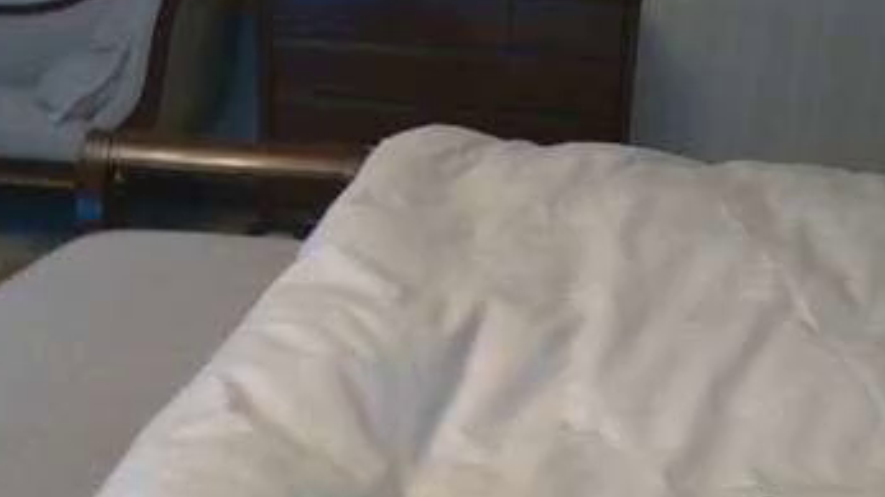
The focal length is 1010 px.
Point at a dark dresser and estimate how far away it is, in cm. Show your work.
Location: (371, 52)
Edges: (258, 50), (633, 50)
Size in pixels = 633 − 258 = 375 px
Physical size ≈ 114.0 cm
Depth = focal length × physical size ÷ size in pixels = 1010 × 114.0 ÷ 375 = 307.0 cm
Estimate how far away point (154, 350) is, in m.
1.17
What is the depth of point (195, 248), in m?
1.56
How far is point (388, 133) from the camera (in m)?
3.15
